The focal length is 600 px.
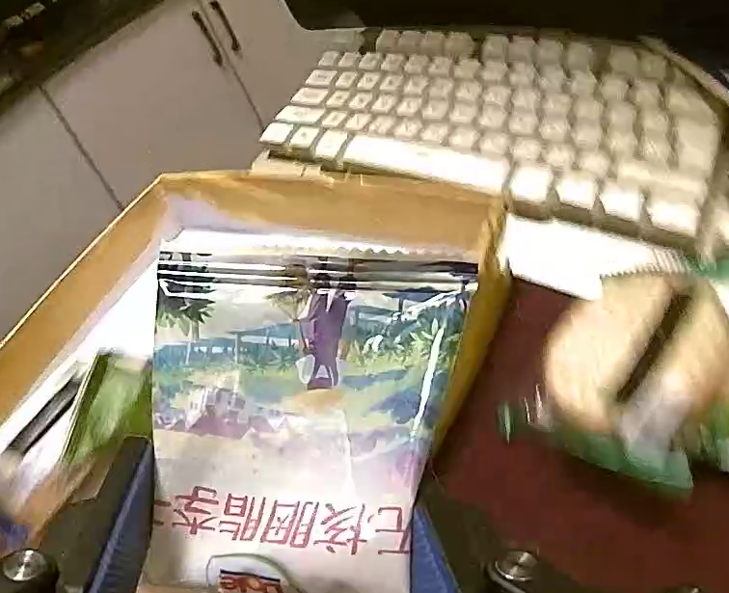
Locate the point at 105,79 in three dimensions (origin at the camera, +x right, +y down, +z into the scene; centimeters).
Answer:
(-45.4, -39.5, 94.4)

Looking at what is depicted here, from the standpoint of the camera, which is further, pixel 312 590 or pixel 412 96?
pixel 412 96

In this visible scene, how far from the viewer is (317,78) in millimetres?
390

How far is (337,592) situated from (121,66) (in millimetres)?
1076

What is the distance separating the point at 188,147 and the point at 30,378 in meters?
0.909

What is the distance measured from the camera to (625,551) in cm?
17.1

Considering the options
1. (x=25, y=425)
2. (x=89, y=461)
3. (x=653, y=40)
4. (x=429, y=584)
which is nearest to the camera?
(x=429, y=584)

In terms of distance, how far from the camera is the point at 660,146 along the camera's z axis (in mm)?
255

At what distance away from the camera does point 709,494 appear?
17.4 centimetres

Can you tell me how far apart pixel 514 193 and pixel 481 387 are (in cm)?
9.6

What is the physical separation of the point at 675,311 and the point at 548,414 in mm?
59

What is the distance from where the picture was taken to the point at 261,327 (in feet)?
0.338

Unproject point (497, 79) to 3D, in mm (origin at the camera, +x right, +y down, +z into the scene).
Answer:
(79, -123, 319)

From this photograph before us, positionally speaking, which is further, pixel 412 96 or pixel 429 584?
pixel 412 96

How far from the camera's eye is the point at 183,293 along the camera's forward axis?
103 mm

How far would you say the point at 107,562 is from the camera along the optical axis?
2.94 inches

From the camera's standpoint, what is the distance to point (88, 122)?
943 millimetres

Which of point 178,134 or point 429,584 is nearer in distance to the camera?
point 429,584

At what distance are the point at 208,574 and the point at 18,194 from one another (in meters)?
0.979

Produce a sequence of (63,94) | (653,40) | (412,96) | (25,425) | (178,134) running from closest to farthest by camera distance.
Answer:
(25,425) → (653,40) → (412,96) → (63,94) → (178,134)

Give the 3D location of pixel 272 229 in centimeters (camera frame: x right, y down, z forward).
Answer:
(-5.2, -3.8, 33.3)

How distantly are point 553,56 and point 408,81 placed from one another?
0.299 ft

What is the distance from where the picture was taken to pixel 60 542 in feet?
0.251
